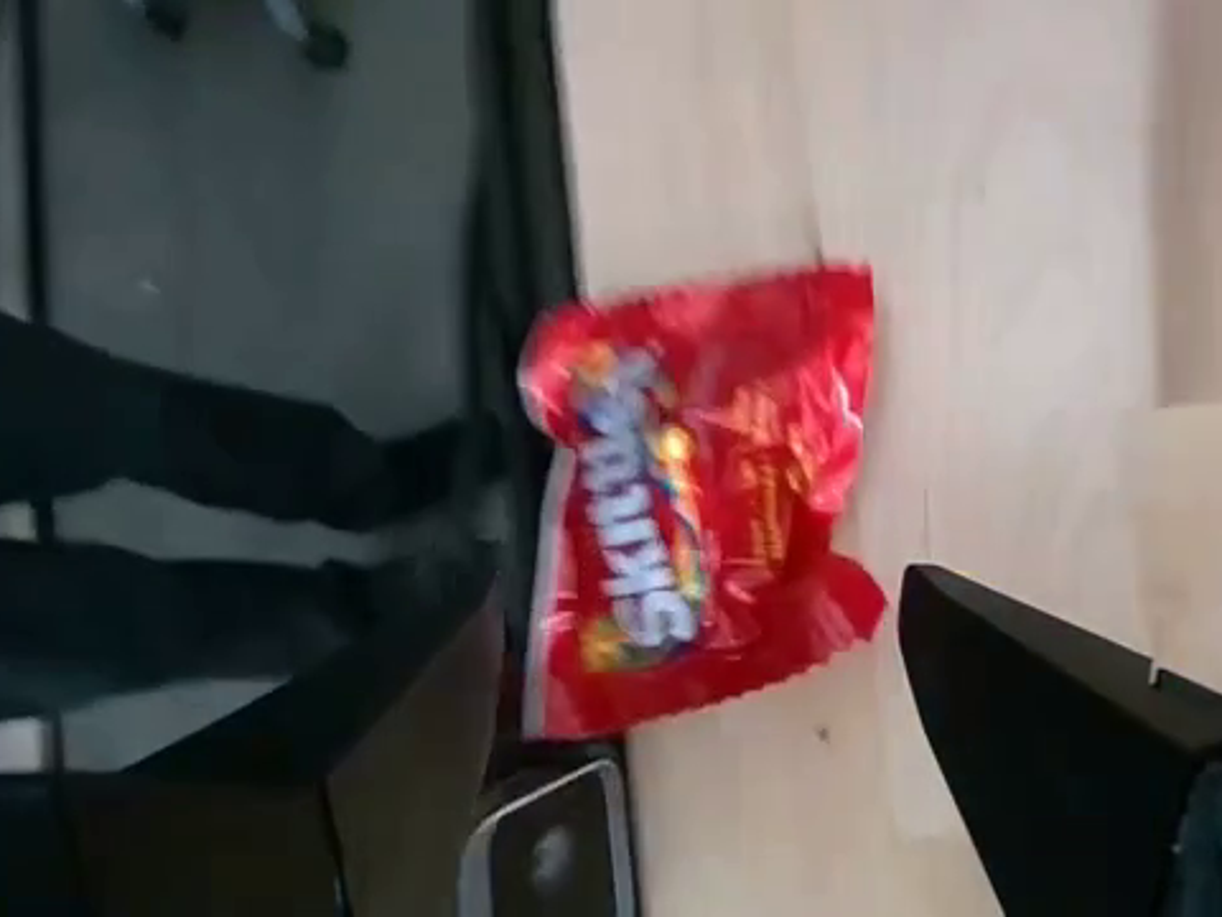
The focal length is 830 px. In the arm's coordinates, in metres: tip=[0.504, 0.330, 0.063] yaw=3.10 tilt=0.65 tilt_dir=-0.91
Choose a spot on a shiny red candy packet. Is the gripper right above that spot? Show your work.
Shiny red candy packet: pixel (693, 497)
Going straight down, the gripper lands at: (795, 588)
Error right in the picture ≈ -0.017 m
Error up in the picture ≈ 0.016 m
Picture right, in the arm's axes = (cos(yaw), sin(yaw)) = (cos(3.10), sin(3.10)) = (-0.999, 0.042)
Picture up, in the arm's axes = (-sin(yaw), cos(yaw)) = (-0.042, -0.999)
Move = error right × picture right + error up × picture up = -0.017 × (-0.999, 0.042) + 0.016 × (-0.042, -0.999) = (0.016, -0.017) m
Target = tip + move = (0.504, 0.330) + (0.016, -0.017) = (0.520, 0.313) m
Distance to move = √(0.016² + (-0.017)²) = 0.023 m
Lined up (within 0.02 m)? 0.023 ≥ 0.02, so no
